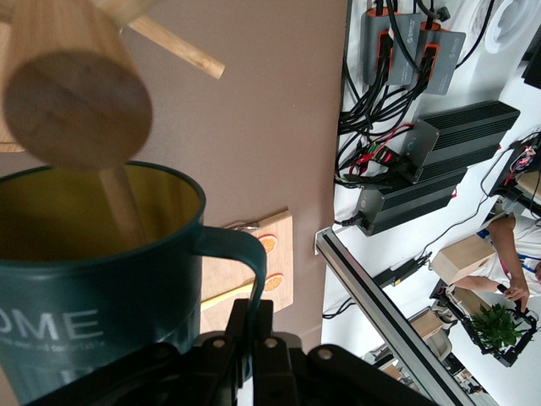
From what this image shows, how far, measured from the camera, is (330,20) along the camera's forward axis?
389 millimetres

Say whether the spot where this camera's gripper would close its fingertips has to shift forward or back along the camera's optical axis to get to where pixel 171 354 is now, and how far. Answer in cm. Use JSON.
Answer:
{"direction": "back", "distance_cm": 5.3}

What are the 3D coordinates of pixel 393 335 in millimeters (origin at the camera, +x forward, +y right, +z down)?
(541, 200, 214)

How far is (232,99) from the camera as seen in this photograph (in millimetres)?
397

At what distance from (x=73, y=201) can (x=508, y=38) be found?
2.320 feet

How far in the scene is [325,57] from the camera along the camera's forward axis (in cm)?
41.8

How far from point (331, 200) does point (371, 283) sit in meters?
0.170

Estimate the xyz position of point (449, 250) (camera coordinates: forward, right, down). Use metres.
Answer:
(1.164, 0.629, 0.158)

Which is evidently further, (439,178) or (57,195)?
(439,178)

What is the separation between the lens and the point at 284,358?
0.364 feet

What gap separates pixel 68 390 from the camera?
0.094 meters

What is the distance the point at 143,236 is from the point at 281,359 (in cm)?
6.8

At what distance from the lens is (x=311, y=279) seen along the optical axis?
31.99 inches

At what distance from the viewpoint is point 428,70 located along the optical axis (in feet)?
1.503

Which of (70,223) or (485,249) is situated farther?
(485,249)

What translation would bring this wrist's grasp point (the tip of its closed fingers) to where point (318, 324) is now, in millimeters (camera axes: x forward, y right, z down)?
(889, 156, 317)

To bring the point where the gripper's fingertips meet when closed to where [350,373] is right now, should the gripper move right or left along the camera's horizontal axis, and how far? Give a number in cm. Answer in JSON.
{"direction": "right", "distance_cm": 3.4}

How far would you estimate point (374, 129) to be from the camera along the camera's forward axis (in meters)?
0.560

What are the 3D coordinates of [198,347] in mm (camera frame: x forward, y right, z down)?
(119, -27, 51)

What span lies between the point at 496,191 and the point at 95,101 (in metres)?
1.213

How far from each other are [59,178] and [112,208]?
47 mm

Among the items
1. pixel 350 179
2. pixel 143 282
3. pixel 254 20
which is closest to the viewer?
pixel 143 282

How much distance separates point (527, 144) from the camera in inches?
34.97

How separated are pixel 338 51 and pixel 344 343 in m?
1.236

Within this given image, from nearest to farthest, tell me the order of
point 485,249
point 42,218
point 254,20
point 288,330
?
1. point 42,218
2. point 254,20
3. point 288,330
4. point 485,249

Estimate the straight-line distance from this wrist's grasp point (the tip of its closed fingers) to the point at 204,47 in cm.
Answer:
29.8

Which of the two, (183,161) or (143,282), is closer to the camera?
(143,282)
